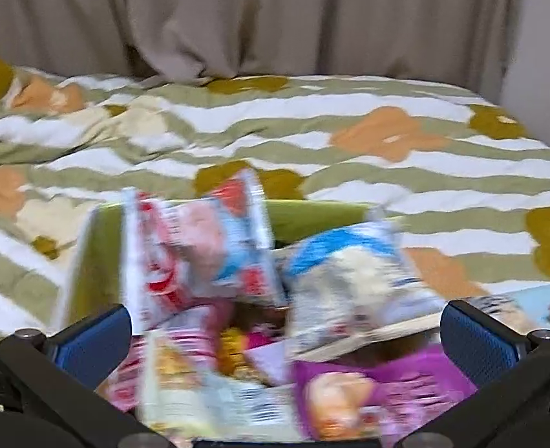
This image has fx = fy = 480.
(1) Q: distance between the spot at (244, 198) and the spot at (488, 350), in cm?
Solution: It comes to 27.6 cm.
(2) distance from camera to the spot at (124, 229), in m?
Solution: The camera is 0.388 m from the spot at (124, 229).
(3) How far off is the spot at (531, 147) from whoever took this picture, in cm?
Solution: About 112.2 cm from the camera.
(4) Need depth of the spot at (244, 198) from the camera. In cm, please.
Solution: The camera is 36.7 cm from the spot at (244, 198).
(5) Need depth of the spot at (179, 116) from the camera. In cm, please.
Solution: Close to 111.8 cm.
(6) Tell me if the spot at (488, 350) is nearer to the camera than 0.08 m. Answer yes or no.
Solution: No
